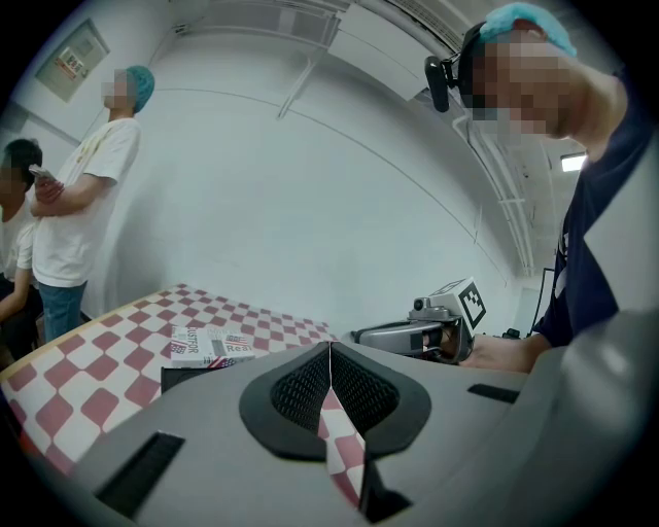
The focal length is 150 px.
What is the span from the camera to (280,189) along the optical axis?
88.8 centimetres

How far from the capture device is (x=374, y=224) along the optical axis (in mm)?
1097

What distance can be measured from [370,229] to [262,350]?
0.985 m

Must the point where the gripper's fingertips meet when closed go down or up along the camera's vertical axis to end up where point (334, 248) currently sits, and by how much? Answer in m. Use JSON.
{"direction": "up", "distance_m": 0.155}

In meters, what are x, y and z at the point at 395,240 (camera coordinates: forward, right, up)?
(1.169, 0.529, 0.186)

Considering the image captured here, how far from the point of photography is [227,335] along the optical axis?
18.73 inches

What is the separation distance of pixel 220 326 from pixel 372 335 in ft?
2.210

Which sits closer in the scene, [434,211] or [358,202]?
[358,202]

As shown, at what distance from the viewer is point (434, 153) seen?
1247 mm

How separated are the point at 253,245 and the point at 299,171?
55.3 cm

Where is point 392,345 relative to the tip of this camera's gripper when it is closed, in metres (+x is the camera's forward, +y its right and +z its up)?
(0.046, 0.064, -0.039)

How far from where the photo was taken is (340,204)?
1007 millimetres

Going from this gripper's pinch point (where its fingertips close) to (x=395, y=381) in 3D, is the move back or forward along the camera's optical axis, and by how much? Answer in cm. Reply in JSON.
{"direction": "back", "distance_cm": 6.0}

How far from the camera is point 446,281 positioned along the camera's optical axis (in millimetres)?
1431

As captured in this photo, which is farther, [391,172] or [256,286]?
[391,172]

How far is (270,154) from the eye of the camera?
2.763 ft

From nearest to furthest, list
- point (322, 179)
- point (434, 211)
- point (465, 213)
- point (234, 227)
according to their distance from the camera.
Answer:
point (234, 227), point (322, 179), point (434, 211), point (465, 213)

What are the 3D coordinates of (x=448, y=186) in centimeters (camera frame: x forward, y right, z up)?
(133.6, 128.8, 83.5)

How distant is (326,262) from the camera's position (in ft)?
3.346

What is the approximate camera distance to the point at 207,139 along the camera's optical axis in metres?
0.700

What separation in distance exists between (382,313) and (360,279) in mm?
369

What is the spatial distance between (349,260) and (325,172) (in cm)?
62.8

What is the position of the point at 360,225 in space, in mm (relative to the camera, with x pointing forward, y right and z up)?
(1066, 223, 268)

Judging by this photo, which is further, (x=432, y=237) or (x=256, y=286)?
(x=432, y=237)

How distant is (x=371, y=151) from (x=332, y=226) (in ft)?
2.318

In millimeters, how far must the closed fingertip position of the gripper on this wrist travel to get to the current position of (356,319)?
1106

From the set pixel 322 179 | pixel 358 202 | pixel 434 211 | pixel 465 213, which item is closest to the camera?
pixel 322 179
